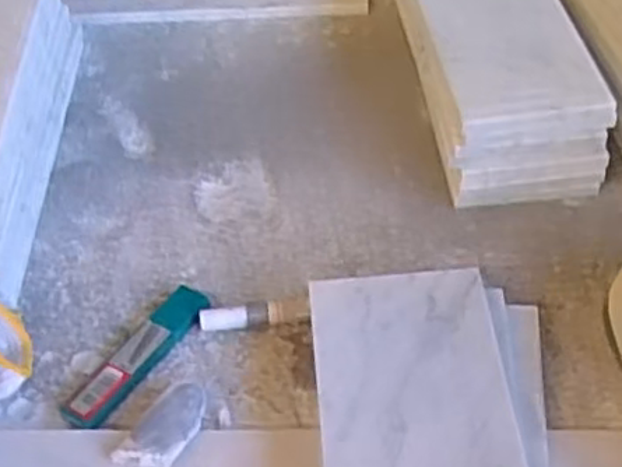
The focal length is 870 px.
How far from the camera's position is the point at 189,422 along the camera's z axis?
1.611 feet

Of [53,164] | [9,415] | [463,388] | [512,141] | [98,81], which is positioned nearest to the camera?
[463,388]

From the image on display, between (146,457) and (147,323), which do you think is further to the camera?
(147,323)

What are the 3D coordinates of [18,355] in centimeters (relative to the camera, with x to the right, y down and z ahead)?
(-18.1, 7.6, 53.7)

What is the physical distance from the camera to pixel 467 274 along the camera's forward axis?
0.524 meters

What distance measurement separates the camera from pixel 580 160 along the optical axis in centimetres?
61.0

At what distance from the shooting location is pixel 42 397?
0.531 meters

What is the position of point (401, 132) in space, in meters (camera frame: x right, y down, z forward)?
(0.070, -0.078, 0.685)

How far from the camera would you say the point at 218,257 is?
611 millimetres

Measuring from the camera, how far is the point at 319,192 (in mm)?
650

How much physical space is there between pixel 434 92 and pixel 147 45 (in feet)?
0.923

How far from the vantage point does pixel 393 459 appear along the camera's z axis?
437mm

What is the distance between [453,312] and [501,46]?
0.745 ft

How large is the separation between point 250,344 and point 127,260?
0.393ft

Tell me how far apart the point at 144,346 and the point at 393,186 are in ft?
0.730

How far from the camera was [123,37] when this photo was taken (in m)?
0.814

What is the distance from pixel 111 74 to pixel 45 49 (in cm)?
7.3

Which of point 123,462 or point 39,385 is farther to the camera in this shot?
point 39,385

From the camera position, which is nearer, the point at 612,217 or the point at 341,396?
the point at 341,396

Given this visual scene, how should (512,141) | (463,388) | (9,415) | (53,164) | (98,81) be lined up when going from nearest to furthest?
(463,388) < (9,415) < (512,141) < (53,164) < (98,81)

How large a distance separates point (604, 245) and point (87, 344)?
35.2 cm

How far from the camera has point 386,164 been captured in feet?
2.178

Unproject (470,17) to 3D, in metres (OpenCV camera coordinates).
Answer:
(0.118, -0.159, 0.664)
